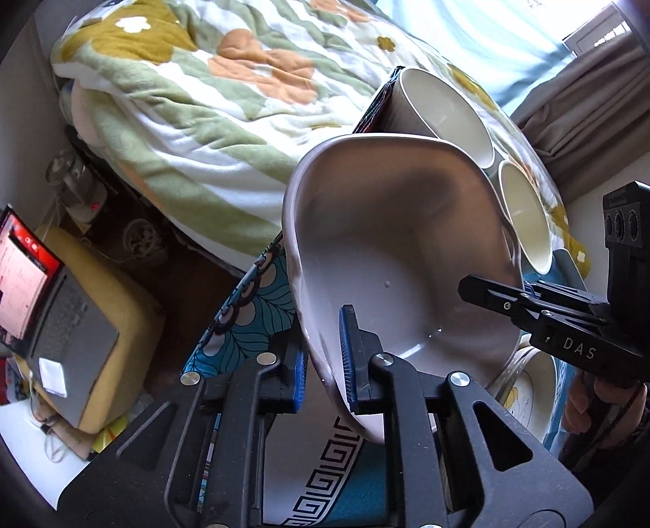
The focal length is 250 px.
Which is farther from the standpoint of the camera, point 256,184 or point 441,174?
point 256,184

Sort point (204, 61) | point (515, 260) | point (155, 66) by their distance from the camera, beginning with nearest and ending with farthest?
point (515, 260) < point (155, 66) < point (204, 61)

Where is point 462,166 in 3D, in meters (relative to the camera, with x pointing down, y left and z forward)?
(-0.053, -0.089, 0.140)

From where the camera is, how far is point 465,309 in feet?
0.51

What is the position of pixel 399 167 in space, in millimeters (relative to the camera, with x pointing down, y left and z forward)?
(-47, -43, 136)

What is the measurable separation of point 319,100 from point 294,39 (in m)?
0.24

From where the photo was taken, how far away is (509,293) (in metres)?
0.12

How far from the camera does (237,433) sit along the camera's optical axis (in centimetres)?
4.6

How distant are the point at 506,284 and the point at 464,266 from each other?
1.37 inches

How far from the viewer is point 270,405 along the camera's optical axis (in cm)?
6.4

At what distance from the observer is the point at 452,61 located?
876mm

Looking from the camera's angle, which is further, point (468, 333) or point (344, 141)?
point (468, 333)

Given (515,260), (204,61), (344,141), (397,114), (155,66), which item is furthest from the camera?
(204,61)

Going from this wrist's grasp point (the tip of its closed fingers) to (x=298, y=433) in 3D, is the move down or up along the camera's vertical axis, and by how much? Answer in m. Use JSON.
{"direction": "down", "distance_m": 0.074}

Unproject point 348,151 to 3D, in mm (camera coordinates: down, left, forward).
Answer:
(-46, -11, 114)

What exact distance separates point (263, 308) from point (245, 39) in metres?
0.59

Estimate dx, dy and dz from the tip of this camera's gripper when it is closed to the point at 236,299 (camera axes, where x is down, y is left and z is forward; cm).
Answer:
(-1.0, 4.3, -1.7)

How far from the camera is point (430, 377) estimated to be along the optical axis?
71 mm

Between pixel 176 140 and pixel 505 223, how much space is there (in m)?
0.38

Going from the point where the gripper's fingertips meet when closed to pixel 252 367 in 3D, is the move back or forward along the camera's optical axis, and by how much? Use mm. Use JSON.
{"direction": "back", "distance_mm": 58}

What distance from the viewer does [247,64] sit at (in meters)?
0.41

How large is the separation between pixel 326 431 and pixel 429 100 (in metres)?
0.28

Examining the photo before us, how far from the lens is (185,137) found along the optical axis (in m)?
0.29

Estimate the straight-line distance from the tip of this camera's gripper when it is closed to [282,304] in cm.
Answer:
2.5

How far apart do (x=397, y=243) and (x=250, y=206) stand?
231 millimetres

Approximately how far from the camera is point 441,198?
6.12 inches

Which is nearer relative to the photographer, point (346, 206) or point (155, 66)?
point (346, 206)
